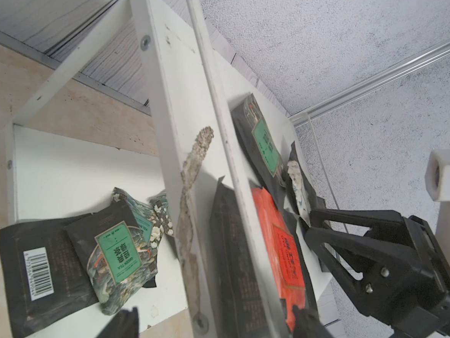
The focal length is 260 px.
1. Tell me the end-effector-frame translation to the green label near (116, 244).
You'd move 89 millimeters left, 88 millimeters down and 135 millimeters forward.
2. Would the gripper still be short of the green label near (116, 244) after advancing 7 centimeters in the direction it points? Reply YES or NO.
YES
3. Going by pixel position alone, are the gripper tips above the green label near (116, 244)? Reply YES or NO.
NO.
